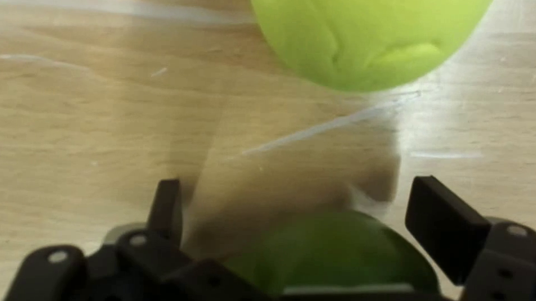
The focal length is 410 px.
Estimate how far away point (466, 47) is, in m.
0.141
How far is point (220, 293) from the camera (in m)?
0.084
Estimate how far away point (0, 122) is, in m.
0.138
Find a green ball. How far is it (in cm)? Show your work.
Location: (362, 32)
Edge pixels: (264, 34), (469, 34)
Size in the image = 469 − 264 = 205 px
True size ≈ 4.9 cm
Depth = focal length × true size / size in the image = 410 × 4.9 / 205 = 9.8 cm
